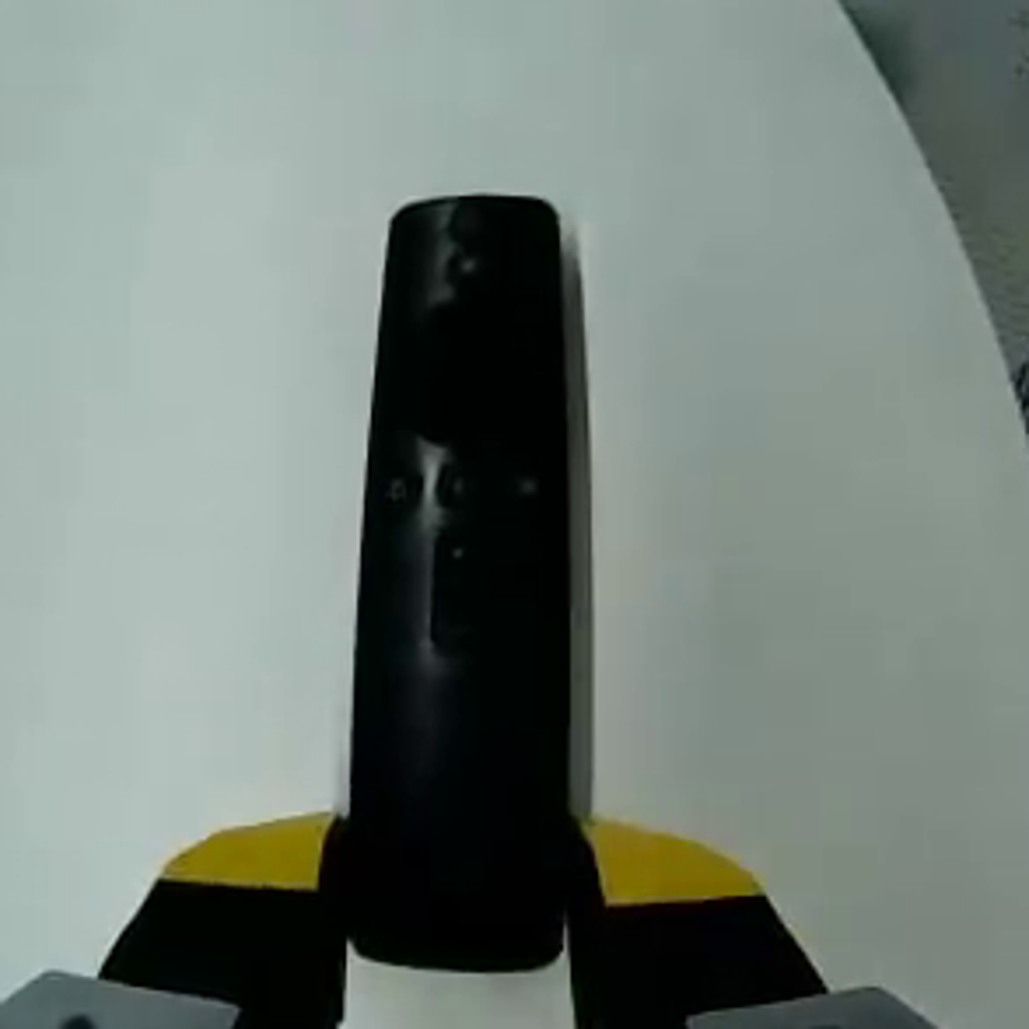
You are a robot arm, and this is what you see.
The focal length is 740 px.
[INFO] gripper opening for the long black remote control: 3.5 cm.
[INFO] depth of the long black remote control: 10.6 cm.
